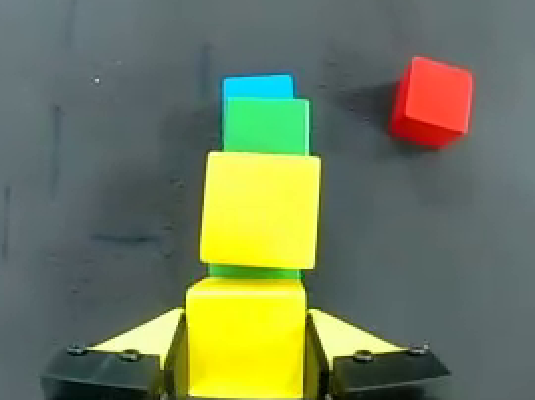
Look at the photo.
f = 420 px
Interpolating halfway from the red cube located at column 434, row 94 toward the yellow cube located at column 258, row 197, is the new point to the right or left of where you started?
Left
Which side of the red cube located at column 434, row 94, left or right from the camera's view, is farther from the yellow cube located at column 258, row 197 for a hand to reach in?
Right
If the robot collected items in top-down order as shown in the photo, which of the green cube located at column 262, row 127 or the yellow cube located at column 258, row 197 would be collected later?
The yellow cube
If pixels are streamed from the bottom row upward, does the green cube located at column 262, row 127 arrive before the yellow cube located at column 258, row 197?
No
